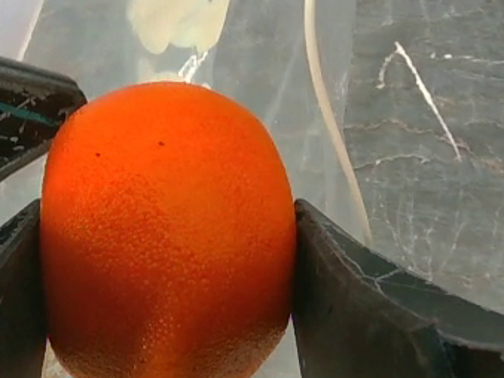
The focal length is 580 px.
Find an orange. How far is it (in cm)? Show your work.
Pixel: (167, 265)
Edge pixels: (40, 246), (295, 246)
Span in pixels = 295 - 40 = 255 px
Actual span: about 5.3 cm
Distance = focal length * actual span / span in pixels = 580 * 5.3 / 255 = 12.1 cm
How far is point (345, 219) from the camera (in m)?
0.294
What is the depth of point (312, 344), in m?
0.113
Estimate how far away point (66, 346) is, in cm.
11.9
